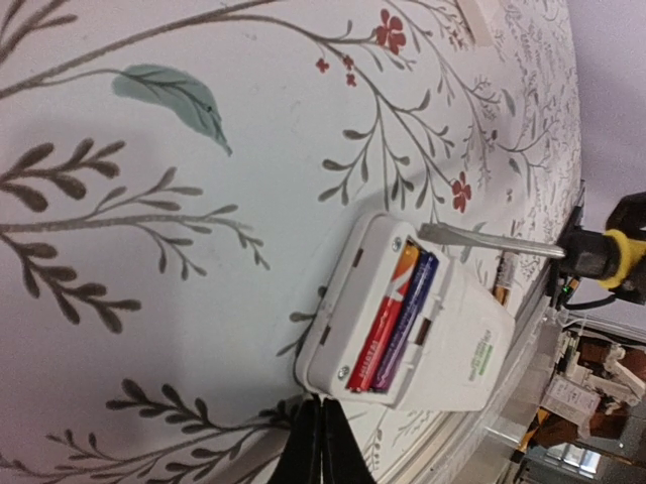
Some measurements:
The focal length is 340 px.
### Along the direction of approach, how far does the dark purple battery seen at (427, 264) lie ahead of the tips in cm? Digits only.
2.2

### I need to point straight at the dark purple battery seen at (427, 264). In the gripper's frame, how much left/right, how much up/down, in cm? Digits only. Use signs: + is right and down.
(3.1, -3.8)

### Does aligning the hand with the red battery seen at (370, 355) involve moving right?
yep

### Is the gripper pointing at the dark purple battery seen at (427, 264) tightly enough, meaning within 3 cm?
nope

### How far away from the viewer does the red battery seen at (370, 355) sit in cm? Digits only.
8.7

